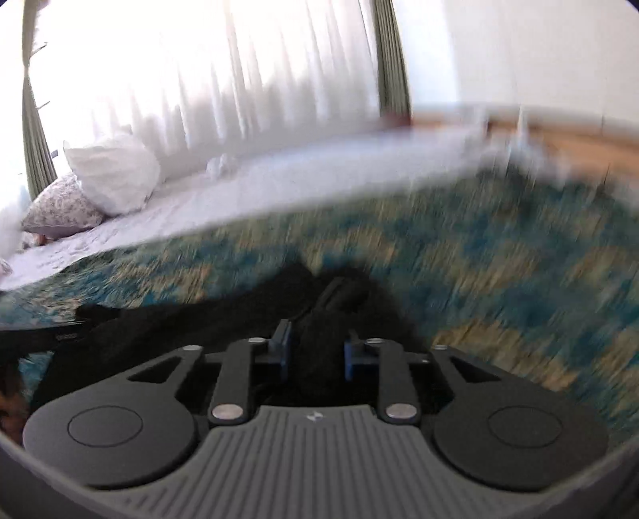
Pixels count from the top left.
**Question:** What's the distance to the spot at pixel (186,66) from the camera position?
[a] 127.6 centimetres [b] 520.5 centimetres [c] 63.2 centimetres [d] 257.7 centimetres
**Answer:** [a] 127.6 centimetres

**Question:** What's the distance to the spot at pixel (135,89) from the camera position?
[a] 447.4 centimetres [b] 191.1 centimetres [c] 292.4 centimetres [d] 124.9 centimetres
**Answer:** [d] 124.9 centimetres

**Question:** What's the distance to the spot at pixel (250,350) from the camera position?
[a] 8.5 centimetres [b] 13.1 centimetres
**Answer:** [a] 8.5 centimetres

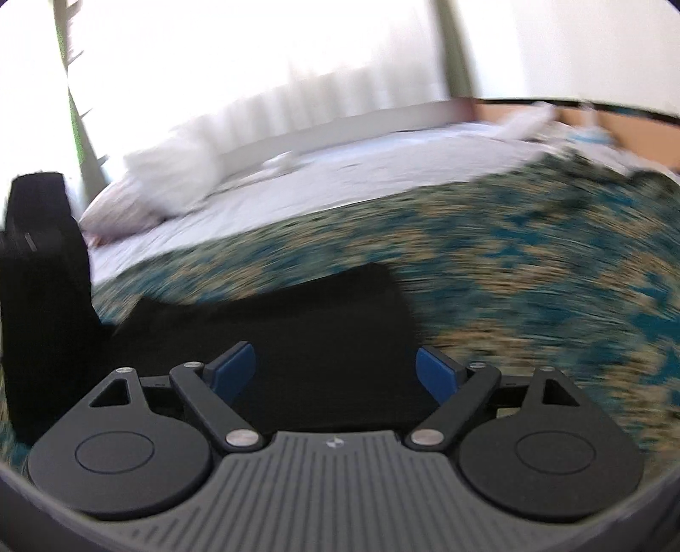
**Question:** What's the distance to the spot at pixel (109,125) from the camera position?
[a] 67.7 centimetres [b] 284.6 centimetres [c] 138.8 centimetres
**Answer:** [c] 138.8 centimetres

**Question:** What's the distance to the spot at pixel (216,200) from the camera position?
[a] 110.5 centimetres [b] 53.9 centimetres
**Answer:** [a] 110.5 centimetres

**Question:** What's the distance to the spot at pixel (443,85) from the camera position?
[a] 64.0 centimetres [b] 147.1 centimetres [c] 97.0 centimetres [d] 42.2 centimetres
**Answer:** [b] 147.1 centimetres

